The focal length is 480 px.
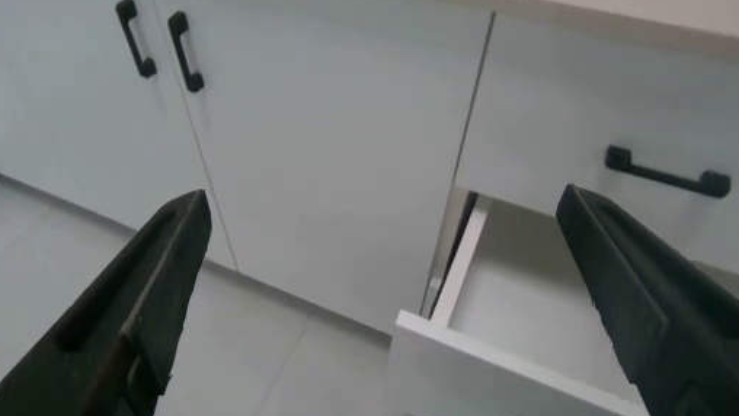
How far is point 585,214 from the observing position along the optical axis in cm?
11.7

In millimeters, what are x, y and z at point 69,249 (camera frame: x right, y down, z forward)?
(-661, 90, 1008)

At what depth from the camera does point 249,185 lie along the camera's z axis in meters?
0.674

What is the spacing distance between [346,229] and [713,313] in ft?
1.891

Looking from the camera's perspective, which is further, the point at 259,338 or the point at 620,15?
the point at 259,338

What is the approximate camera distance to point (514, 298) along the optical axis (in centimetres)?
64.0

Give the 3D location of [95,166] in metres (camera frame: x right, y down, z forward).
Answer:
(-0.490, -0.075, 0.825)

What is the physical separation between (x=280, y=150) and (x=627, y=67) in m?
0.386

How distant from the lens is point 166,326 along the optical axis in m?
0.094

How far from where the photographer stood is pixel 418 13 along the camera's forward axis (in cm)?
40.2

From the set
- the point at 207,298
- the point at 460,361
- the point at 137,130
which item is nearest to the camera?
the point at 460,361

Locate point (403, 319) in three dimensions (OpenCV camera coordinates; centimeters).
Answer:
(3.2, 10.7, 45.8)

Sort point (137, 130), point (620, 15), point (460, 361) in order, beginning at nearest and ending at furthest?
point (620, 15), point (460, 361), point (137, 130)

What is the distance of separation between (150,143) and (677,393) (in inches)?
29.13

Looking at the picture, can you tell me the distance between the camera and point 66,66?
66.0cm

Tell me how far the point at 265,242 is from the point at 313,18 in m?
0.412

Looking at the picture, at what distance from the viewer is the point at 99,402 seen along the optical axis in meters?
0.070

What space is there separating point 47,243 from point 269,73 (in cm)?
81.8

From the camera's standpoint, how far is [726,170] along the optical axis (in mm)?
399

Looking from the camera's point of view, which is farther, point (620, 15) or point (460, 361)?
point (460, 361)

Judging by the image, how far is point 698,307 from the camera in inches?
3.43

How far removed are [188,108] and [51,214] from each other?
0.684 metres
